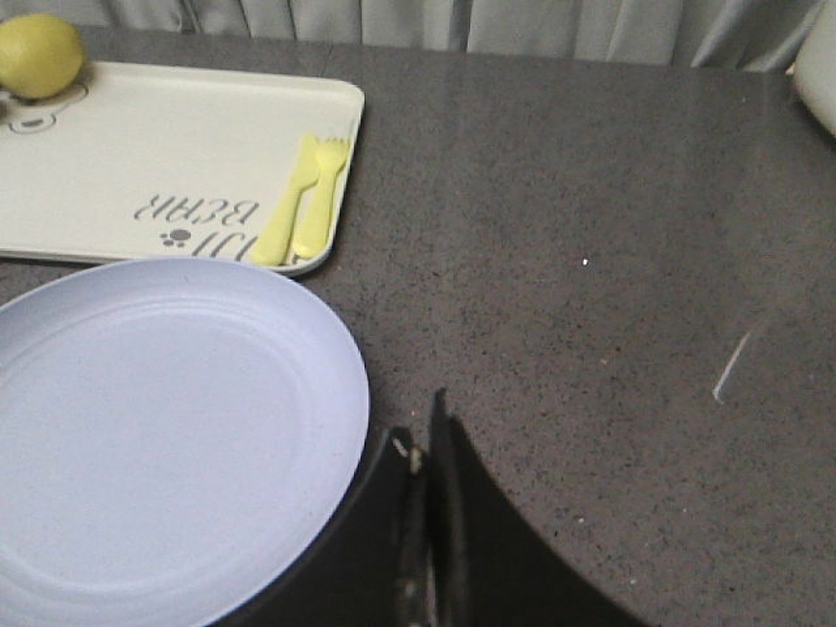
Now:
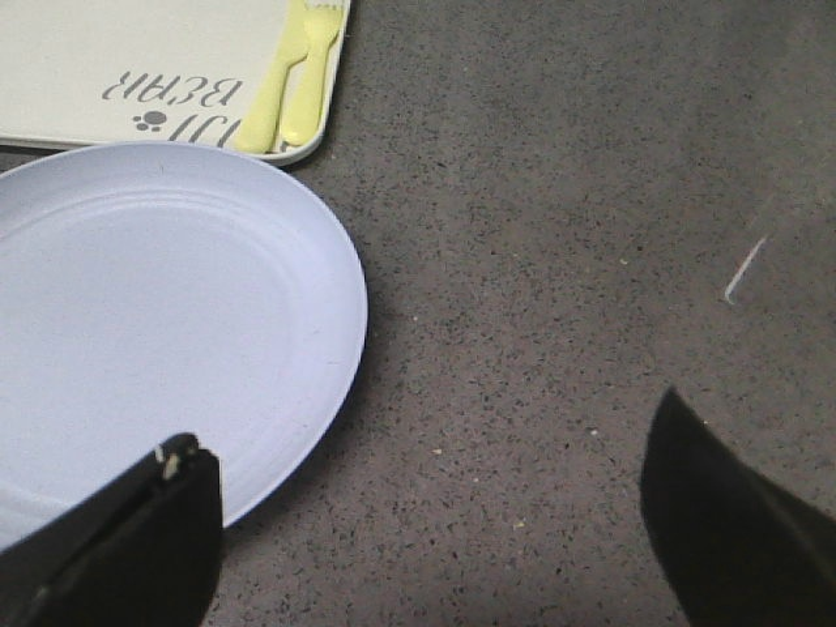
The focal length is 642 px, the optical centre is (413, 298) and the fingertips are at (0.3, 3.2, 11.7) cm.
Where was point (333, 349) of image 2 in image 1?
[338, 442]
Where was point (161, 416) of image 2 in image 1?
[177, 505]
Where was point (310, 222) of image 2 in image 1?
[318, 326]
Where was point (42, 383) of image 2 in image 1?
[68, 475]
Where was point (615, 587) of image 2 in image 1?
out of view
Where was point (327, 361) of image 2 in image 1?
[331, 453]
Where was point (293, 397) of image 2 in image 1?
[299, 487]
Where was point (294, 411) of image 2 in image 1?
[300, 500]
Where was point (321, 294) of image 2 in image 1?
[327, 391]
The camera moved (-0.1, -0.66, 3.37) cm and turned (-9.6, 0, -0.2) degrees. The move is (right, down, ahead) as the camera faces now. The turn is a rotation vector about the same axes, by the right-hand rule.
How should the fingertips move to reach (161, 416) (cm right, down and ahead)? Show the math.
Same point in image 1: (177, 505)
Lens distortion: small
Corrected for the turn = (177, 505) rotated by (9.6, 0, 0.2) degrees = (185, 391)
Disparity in y = 391 - 416 = -25 px
Pixels from centre = 391 - 298 = 93 px
Depth = (focal length · move down - pixels from centre · move ahead) / disparity = (642 · (-0.66) - 93 · 3.37) / (-25) = (-423.72 - 313.41) / (-25) = -737.13 / (-25) = 29.5 cm
Right of the camera = (x - centre x) · depth / focal length = (161 - 413) · 29.5 / 642 = -11.6 cm
Down from the camera = (y - centre y) · depth / focal length = (416 - 298) · 29.5 / 642 = 5.4 cm
Offset = (right, down, depth) - fingertips = (-11.6, 5.4, 29.5) - (0.3, 3.2, 11.7) = (-11.9, 2.2, 17.8) cm
Is that point where the fingertips would close? no
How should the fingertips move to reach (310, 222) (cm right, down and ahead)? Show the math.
Same point in image 1: (318, 326)
Lens distortion: small
Corrected for the turn = (318, 326) rotated by (9.6, 0, 0.2) degrees = (317, 218)
Disparity in x = 317 - 310 = 7 px, too small to triangulate
Estimated depth ≈ 33.0 cm
Right of the camera = (x - centre x) · depth / focal length = (310 - 413) · 33.0 / 642 = -5.3 cm
Down from the camera = (y - centre y) · depth / focal length = (222 - 298) · 33.0 / 642 = -3.9 cm
Offset = (right, down, depth) - fingertips = (-5.3, -3.9, 33.0) - (0.3, 3.2, 11.7) = (-5.6, -7.1, 21.3) cm
Is that point where the fingertips would close? no
